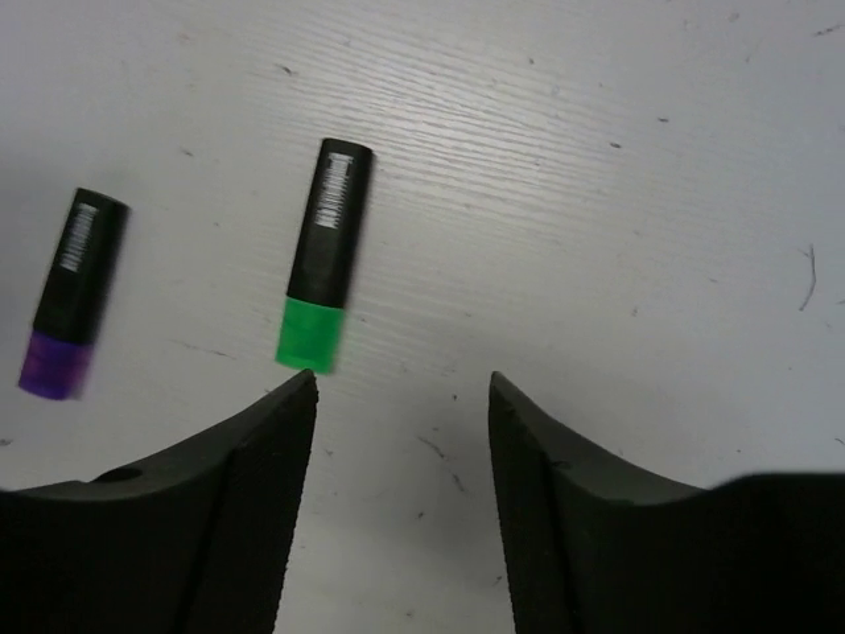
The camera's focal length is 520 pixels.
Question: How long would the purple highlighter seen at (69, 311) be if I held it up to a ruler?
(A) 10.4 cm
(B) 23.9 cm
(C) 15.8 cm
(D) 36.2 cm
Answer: A

